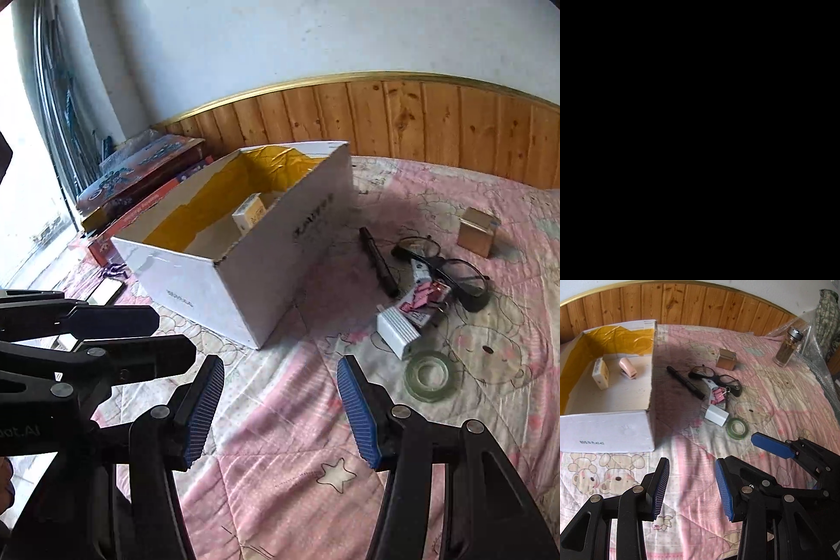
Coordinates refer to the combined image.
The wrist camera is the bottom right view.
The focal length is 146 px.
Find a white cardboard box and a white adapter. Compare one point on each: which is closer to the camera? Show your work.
White cardboard box: pixel (598, 430), depth ≈ 17.1 cm
White adapter: pixel (716, 415), depth ≈ 28.4 cm
Compare the depths: 17.1 < 28.4
Closer: white cardboard box
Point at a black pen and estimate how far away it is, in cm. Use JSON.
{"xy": [685, 382], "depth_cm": 34.2}
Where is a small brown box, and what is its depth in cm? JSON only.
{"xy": [726, 358], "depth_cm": 37.8}
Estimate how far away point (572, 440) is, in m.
0.183
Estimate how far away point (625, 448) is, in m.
0.231
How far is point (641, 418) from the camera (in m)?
0.162
